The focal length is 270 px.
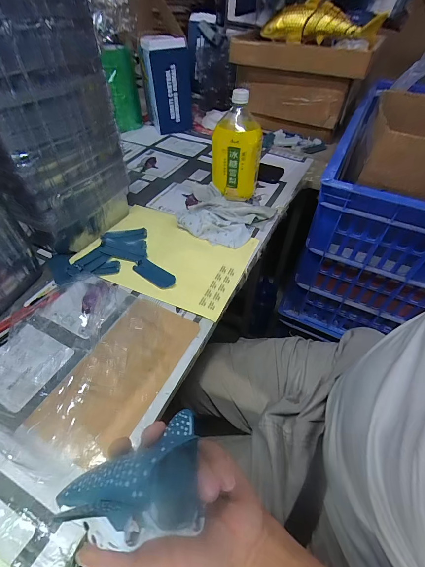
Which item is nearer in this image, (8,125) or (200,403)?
(8,125)

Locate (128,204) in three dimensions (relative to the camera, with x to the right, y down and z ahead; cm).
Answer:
(-18.5, -17.5, 60.8)

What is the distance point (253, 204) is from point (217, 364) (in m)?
0.352

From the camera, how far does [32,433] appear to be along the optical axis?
0.296 metres

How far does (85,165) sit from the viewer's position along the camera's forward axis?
435mm

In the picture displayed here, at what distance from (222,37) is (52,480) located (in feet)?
3.975

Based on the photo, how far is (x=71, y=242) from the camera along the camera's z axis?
488mm

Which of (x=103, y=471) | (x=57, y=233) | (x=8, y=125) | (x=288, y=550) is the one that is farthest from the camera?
(x=57, y=233)

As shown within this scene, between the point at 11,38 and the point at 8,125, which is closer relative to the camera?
the point at 11,38

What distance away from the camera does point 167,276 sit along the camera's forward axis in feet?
1.499

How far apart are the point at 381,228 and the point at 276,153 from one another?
0.429 metres

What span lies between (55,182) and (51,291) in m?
0.165

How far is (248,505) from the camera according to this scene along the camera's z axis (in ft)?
0.782

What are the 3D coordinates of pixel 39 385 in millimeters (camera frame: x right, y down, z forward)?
(-210, 124, 333)

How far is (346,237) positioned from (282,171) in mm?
269

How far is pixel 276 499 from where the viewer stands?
1.287ft

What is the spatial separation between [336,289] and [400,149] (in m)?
0.326

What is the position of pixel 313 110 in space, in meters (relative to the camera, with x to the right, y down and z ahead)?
(0.298, -0.509, 0.809)

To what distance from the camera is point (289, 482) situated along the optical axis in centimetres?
39.7

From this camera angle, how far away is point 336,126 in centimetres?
84.2

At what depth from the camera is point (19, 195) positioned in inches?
15.84

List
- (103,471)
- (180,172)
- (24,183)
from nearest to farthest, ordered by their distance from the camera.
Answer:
(103,471) → (24,183) → (180,172)

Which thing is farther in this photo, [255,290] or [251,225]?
[255,290]
